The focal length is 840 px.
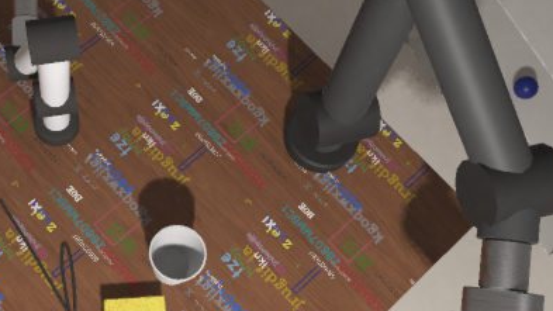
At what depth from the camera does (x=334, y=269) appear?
1.390 metres

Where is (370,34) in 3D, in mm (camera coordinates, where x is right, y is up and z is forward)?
(120, 157, 1119)

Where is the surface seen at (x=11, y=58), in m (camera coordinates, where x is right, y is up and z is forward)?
(-0.410, 0.153, 1.262)

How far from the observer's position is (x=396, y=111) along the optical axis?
7.669ft

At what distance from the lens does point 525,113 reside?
2.175 meters

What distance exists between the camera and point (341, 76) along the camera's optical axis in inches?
48.23

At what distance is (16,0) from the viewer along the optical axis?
1.298 m

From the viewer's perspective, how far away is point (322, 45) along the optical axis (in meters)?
2.359

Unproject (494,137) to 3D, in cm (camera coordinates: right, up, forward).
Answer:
(26.0, 2.2, 107.1)

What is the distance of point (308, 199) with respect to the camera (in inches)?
55.97

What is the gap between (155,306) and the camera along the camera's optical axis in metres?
1.271

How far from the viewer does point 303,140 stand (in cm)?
138.0
